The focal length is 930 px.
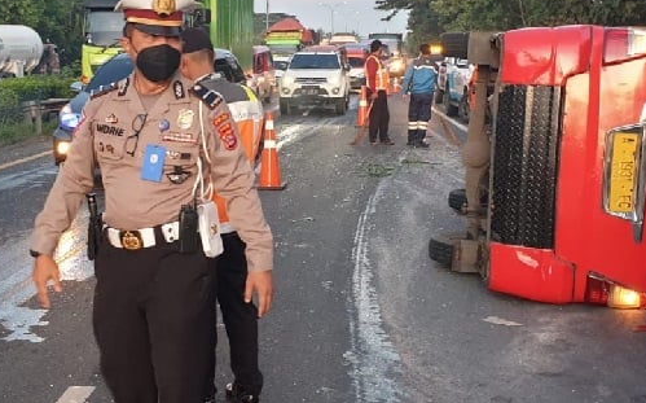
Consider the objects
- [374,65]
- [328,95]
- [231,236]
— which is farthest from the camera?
[328,95]

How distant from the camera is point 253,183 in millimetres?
3573

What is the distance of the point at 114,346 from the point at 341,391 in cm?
168

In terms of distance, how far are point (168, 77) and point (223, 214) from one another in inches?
40.7

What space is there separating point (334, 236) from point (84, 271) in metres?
2.44

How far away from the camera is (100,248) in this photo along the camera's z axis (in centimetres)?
347

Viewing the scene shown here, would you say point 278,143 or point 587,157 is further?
point 278,143

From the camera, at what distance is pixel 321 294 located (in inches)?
268

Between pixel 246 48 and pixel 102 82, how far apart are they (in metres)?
19.2

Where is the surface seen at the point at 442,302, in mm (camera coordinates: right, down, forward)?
(849, 721, 6569)

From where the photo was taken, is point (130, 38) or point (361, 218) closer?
point (130, 38)

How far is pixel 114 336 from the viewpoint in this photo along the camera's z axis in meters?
3.47

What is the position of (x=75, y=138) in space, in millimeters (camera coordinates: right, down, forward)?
(-912, -235, 3508)

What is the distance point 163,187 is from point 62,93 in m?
19.4

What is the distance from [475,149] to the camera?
23.9 feet

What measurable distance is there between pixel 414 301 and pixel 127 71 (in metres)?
5.10

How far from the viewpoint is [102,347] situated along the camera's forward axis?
3.52m

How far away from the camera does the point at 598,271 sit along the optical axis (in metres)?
6.08

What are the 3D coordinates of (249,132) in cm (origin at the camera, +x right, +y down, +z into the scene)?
(-37, -34, 465)

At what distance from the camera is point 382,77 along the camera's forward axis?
56.8ft

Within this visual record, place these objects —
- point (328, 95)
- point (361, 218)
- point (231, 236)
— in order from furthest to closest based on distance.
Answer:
point (328, 95) → point (361, 218) → point (231, 236)

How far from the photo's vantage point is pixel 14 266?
776 cm

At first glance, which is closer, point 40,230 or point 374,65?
point 40,230
